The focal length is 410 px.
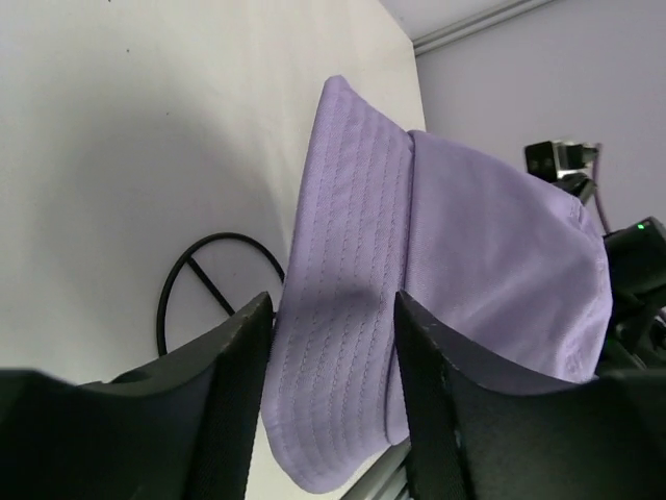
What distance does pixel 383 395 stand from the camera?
6.27 inches

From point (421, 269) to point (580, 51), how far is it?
2.752 feet

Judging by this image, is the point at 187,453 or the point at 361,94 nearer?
the point at 187,453

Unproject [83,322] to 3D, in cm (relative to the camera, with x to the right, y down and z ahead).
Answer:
(-13.8, 3.8, 22.0)

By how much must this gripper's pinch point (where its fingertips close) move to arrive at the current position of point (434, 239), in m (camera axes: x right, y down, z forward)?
(0.046, -0.024, 0.035)

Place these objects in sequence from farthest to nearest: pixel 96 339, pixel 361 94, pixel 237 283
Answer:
pixel 361 94, pixel 237 283, pixel 96 339

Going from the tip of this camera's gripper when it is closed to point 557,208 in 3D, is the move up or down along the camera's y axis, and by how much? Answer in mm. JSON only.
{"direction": "up", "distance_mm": 40}

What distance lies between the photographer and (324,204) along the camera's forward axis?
158mm

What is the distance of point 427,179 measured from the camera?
190 mm

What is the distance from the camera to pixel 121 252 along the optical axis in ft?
0.80

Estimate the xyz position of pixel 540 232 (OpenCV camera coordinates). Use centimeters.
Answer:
(10.1, -1.0, 20.0)

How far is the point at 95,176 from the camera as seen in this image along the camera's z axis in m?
0.24

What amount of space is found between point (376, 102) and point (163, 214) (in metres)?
0.45

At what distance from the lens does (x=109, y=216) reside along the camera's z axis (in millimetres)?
241

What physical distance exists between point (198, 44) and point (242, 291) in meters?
0.20

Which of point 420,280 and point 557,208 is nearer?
point 420,280

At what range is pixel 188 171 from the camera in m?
0.30

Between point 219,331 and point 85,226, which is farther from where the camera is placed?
point 85,226

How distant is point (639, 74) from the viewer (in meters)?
0.73

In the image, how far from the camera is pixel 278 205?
15.15 inches

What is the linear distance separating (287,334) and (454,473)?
85mm

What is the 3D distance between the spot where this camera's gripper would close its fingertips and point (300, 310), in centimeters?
1.2

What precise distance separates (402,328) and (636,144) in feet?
2.76

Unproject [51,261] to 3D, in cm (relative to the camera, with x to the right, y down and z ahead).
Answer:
(-14.9, 0.5, 21.1)

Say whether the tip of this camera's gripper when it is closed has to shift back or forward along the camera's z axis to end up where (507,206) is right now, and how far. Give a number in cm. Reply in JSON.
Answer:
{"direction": "forward", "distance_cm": 5.0}

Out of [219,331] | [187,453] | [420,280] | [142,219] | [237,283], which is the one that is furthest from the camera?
[237,283]

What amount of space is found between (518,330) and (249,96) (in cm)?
30.3
